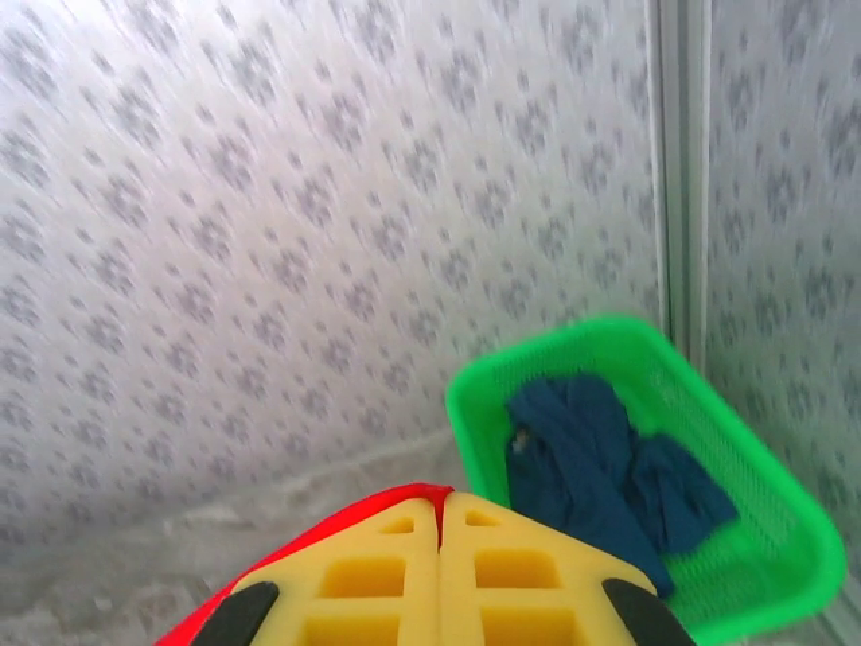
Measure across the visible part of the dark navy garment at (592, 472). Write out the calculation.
Physical size ≈ 23.8 cm
Endpoints: (509, 401), (687, 553)
Size in pixels = √((687 - 509)² + (553 - 401)²) = 234 px
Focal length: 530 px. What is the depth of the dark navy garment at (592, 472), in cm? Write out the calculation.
Distance from the camera = focal length × physical size / size in pixels = 530 × 23.8 / 234 = 53.9 cm
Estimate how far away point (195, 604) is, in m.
0.632
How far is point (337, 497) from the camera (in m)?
0.696
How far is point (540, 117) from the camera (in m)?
0.517
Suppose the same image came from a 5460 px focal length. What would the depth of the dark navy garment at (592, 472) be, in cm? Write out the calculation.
Distance from the camera = focal length × physical size / size in pixels = 5460 × 23.8 / 234 = 555.3 cm
